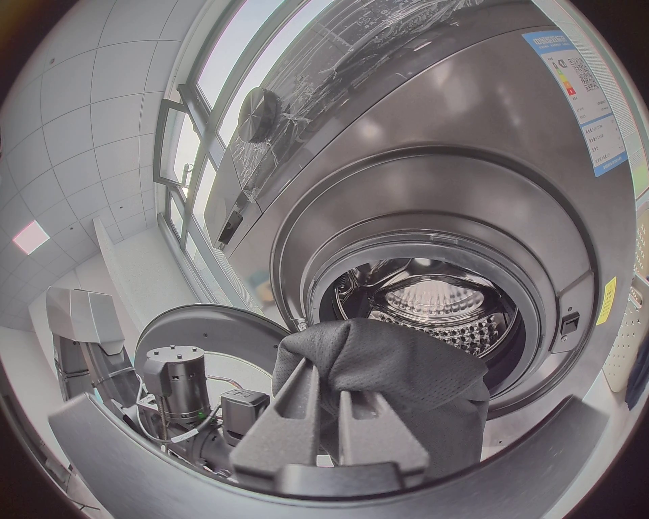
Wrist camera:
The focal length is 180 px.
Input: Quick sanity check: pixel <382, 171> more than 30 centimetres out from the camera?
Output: No
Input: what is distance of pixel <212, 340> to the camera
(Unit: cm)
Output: 26.4 centimetres
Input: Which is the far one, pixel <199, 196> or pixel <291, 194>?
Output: Pixel <199, 196>
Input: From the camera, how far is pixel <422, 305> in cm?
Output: 47.7 centimetres
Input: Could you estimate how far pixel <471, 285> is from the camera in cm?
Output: 37.7 centimetres
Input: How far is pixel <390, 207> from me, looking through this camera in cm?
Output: 14.2 centimetres
